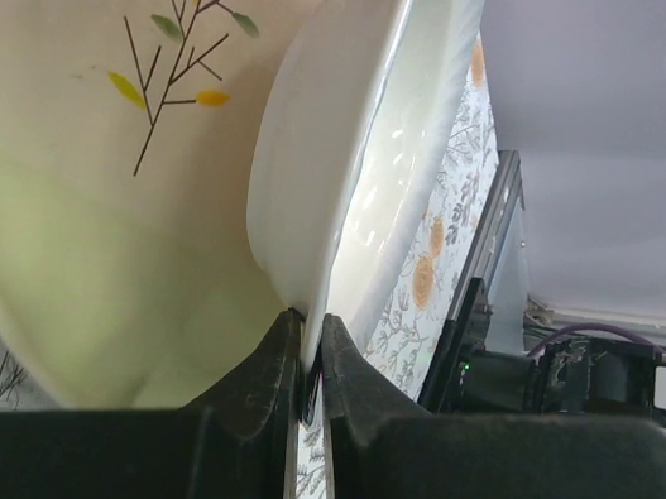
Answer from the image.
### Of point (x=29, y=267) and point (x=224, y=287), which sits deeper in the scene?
point (x=224, y=287)

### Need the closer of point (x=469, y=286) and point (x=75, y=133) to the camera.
point (x=75, y=133)

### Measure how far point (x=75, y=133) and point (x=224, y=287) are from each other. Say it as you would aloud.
seventy-six millimetres

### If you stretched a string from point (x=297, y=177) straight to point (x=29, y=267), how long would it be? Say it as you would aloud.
seventy-one millimetres

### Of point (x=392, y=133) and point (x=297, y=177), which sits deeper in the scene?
point (x=392, y=133)

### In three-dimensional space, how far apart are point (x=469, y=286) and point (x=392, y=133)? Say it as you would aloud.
two hundred seventy-eight millimetres

